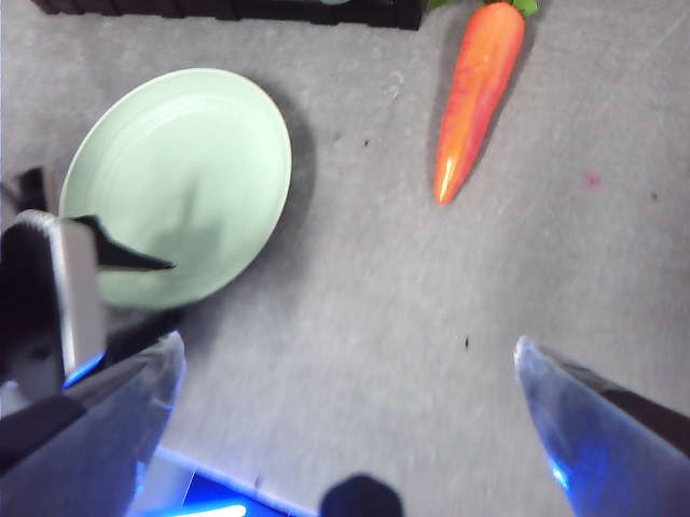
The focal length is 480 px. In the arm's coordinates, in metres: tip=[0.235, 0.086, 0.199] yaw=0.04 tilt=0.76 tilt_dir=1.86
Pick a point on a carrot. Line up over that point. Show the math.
Carrot: pixel (474, 92)
Going straight down, the gripper lands at: (419, 400)
Error right in the image ≈ 0.049 m
Error up in the image ≈ 0.196 m
Image right, in the arm's axes = (cos(yaw), sin(yaw)) = (cos(0.04), sin(0.04)) = (0.999, 0.040)
Image up, in the arm's axes = (-sin(yaw), cos(yaw)) = (-0.040, 0.999)
Move = error right × image right + error up × image up = 0.049 × (0.999, 0.040) + 0.196 × (-0.040, 0.999) = (0.041, 0.198) m
Goal = tip + move = (0.235, 0.086) + (0.041, 0.198) = (0.276, 0.284) m
Length of the move = √(0.041² + 0.198²) = 0.202 m
Lined up before moving (within 0.02 m)? 0.202 ≥ 0.02, so no
